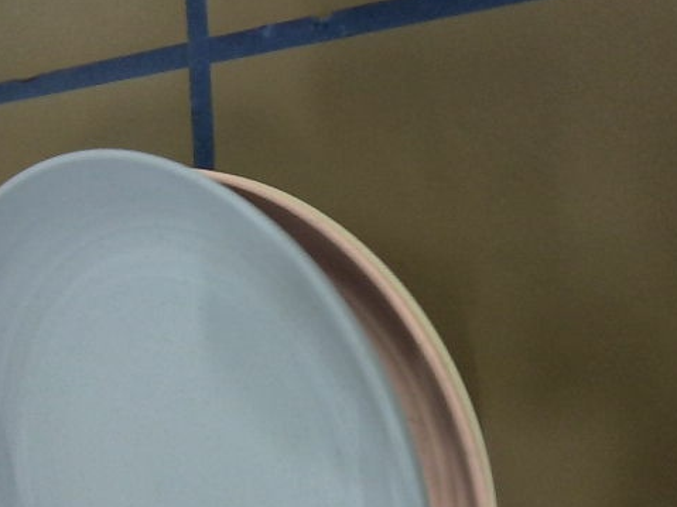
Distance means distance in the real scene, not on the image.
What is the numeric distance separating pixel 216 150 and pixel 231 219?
0.070 meters

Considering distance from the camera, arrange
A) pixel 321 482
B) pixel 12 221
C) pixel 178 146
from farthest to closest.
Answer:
pixel 178 146 > pixel 12 221 > pixel 321 482

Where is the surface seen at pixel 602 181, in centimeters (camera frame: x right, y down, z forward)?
(7.9, -2.2, 19.4)

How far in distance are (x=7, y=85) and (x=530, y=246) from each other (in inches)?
9.55

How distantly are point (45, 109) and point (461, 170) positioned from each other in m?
0.189

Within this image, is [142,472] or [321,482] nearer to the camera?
[321,482]

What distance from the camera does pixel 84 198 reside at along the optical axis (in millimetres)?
203

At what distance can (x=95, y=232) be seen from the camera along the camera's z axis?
0.207 metres

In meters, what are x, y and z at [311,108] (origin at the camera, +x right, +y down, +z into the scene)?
(-0.010, -0.052, 0.235)

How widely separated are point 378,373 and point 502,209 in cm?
6.8

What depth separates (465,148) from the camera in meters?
0.211

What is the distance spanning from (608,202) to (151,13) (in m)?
0.189

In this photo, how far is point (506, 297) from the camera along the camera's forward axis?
207mm

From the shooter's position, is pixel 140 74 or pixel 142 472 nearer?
pixel 142 472

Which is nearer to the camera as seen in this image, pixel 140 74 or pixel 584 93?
pixel 584 93

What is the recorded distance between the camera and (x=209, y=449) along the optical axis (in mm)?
204

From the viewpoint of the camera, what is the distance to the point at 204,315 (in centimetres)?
20.1

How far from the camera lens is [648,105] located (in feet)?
0.617

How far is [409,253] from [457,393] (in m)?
0.051

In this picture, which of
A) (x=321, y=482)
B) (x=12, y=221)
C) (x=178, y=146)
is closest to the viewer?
(x=321, y=482)

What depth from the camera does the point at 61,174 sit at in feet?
0.656

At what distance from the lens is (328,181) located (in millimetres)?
232

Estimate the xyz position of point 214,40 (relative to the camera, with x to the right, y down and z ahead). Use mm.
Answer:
(-47, -81, 252)
